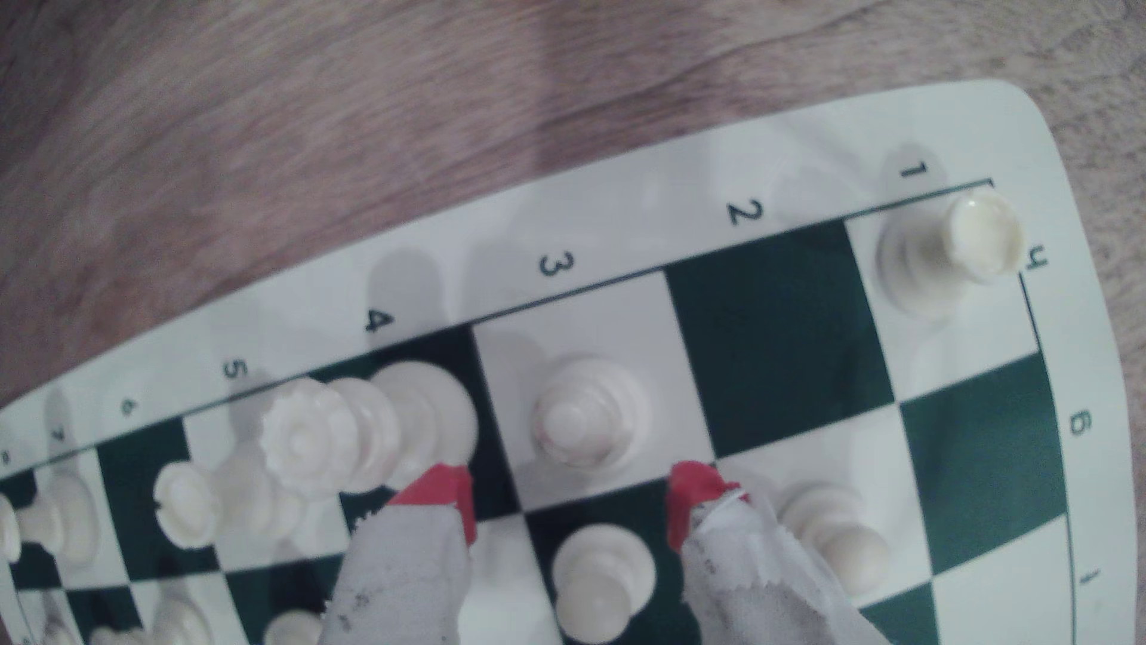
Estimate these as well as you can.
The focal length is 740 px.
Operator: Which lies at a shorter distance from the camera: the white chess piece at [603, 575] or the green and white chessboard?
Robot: The nearer one is the white chess piece.
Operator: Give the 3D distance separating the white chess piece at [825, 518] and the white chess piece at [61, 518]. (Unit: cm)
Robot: About 18.1 cm, straight-line.
